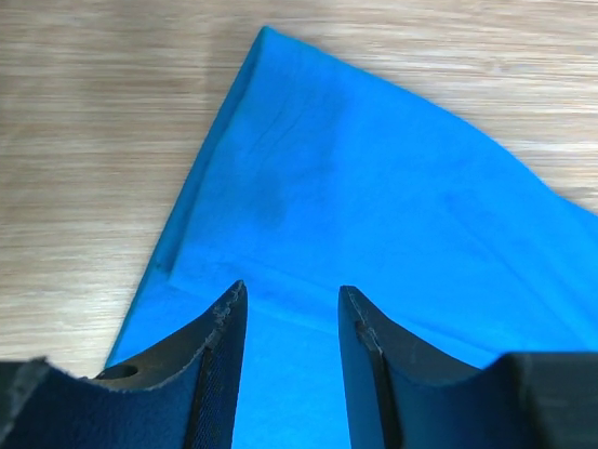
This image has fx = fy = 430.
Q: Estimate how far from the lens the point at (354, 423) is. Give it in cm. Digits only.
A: 10.9
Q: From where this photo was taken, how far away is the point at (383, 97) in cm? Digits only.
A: 17.5
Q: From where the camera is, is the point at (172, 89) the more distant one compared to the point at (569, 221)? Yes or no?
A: no
